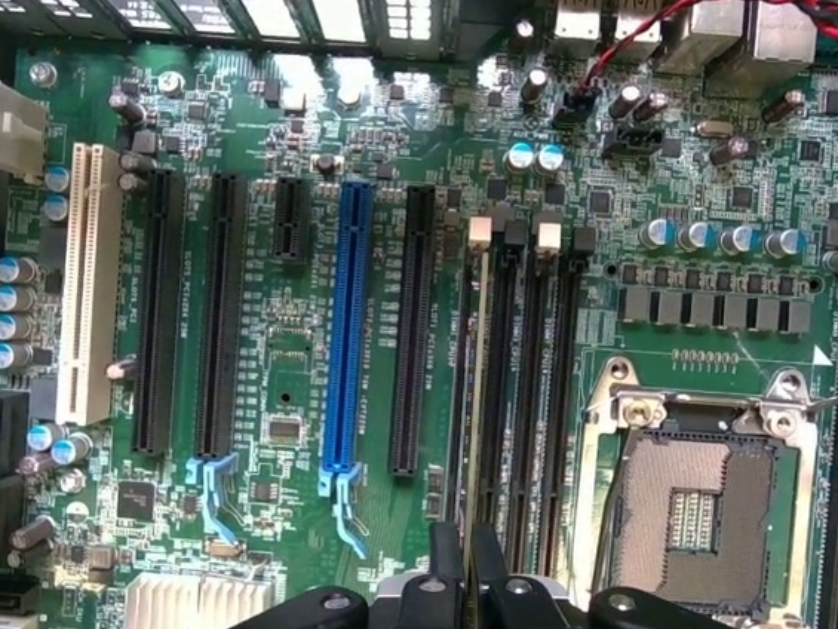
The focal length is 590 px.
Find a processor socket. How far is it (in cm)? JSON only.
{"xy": [693, 508], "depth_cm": 19.1}
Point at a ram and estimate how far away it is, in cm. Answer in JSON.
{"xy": [476, 390], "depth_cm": 18.7}
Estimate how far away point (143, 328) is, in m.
0.184
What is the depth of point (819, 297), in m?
0.190
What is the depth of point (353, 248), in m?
0.183
